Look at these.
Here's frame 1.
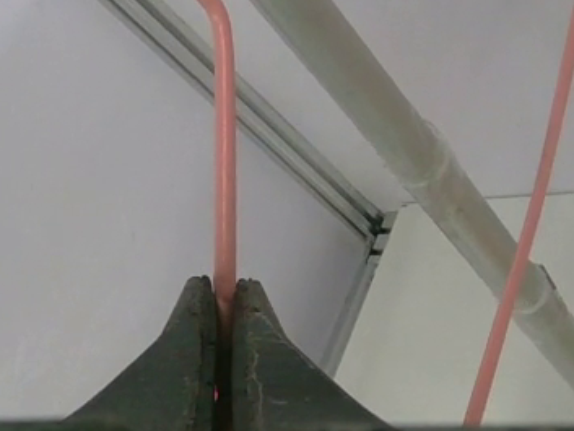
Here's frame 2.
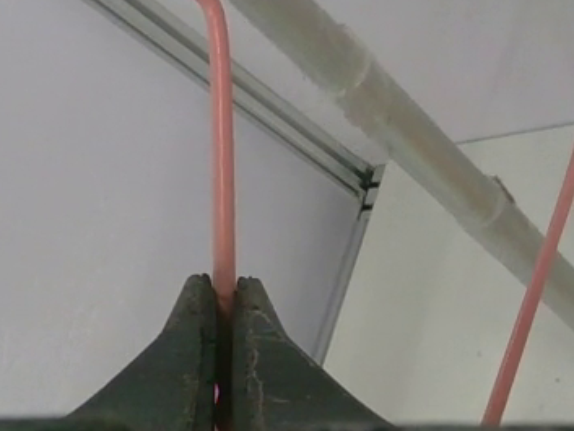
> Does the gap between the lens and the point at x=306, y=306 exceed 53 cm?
yes
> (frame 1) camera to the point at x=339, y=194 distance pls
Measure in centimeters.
The depth at the point at x=339, y=194 is 82.6 cm.
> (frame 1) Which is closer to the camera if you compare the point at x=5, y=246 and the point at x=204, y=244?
For the point at x=5, y=246 versus the point at x=204, y=244, closer to the camera is the point at x=5, y=246.
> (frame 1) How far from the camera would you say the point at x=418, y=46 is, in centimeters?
In camera coordinates, the point at x=418, y=46 has a depth of 58.7 cm.
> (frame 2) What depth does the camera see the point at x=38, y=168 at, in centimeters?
Along the camera's viewing axis, the point at x=38, y=168 is 61.2 cm out.
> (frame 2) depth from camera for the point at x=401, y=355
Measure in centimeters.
The point at x=401, y=355 is at a depth of 65.4 cm.
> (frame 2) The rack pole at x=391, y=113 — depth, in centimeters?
The distance from the camera to the rack pole at x=391, y=113 is 27.2 cm.
